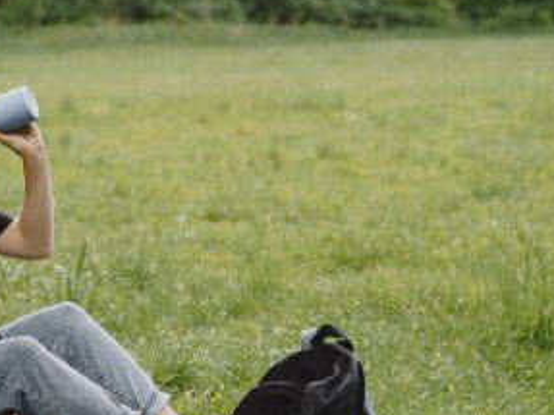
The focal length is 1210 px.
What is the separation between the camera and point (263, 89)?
55.8ft

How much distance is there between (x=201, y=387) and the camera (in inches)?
202

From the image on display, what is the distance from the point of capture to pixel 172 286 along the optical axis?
6.71 meters

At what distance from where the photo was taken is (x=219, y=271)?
710 centimetres

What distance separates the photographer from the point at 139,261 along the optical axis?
709cm

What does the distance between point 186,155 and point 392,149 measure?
1.94 metres

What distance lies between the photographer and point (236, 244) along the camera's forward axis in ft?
25.9

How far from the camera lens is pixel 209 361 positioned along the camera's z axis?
211 inches

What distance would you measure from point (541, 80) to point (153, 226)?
431 inches

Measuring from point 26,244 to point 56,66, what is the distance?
17.5 meters

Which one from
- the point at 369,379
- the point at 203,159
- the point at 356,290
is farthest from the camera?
the point at 203,159

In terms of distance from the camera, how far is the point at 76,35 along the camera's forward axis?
28171mm

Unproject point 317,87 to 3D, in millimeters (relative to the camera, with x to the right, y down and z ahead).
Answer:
(564, -1695, 17250)

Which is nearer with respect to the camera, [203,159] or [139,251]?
[139,251]

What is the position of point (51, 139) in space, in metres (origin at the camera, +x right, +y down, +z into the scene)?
(-2.29, -0.68, 12.14)

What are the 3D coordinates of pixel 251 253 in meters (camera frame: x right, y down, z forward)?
(-0.16, 0.28, 7.57)

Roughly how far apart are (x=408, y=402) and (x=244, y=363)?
776mm

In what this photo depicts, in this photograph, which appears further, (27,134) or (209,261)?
(209,261)

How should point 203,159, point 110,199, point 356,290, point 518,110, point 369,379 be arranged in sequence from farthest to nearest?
point 518,110 > point 203,159 > point 110,199 > point 356,290 > point 369,379

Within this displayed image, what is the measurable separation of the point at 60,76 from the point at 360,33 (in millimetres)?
13722

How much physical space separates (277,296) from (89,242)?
161cm

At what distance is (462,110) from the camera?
571 inches

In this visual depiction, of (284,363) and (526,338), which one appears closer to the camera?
(284,363)
